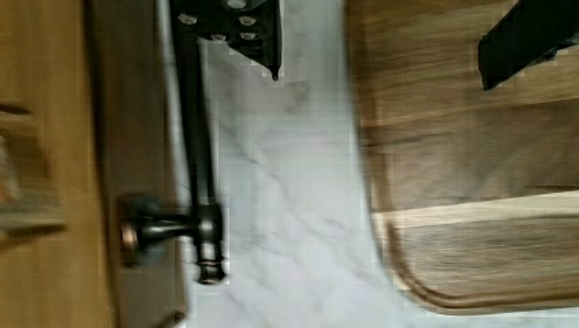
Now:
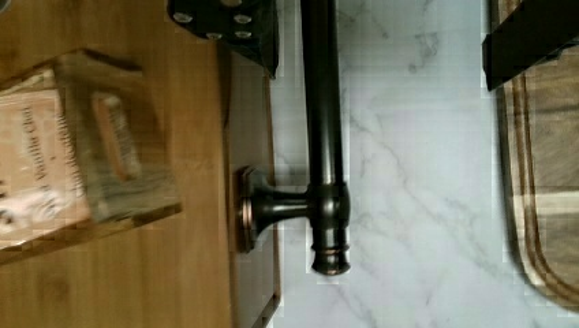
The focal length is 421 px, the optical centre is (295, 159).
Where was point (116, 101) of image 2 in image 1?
[1, 139]
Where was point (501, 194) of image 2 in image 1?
[368, 213]
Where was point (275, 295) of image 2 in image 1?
[177, 311]
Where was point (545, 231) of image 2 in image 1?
[403, 242]
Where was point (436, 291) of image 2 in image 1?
[320, 302]
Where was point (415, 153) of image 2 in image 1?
[297, 181]
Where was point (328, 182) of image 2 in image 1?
[202, 204]
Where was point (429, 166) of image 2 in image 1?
[309, 191]
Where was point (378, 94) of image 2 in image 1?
[264, 132]
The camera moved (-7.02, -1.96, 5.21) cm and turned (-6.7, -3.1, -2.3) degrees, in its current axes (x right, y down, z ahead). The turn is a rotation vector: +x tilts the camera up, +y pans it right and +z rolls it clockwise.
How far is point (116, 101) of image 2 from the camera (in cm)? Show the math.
Match in image 1: (1, 139)
Lens distortion: small
With the camera's turn undone = (1, 139) rotated by (6.7, 3.1, 2.3) degrees = (32, 80)
Shift in x = 32 - 116 = -84 px
Pixels from centre = 32 - 295 = -263 px
Depth = (focal length · move right - pixels from centre · move ahead) / shift = (421 · (-7.02) - (-263) · 5.21) / (-84) = (-2955.42 - (-1370.23)) / (-84) = -1585.19 / (-84) = 18.9 cm
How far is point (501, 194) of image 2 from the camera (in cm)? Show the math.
Match in image 1: (368, 213)
Lens distortion: small
With the camera's turn undone = (368, 213) rotated by (6.7, 3.1, 2.3) degrees = (390, 167)
Shift in x = 390 - 501 = -111 px
Pixels from centre = 390 - 295 = 95 px
Depth = (focal length · move right - pixels from centre · move ahead) / shift = (421 · (-7.02) - 95 · 5.21) / (-111) = (-2955.42 - 494.95) / (-111) = -3450.37 / (-111) = 31.1 cm
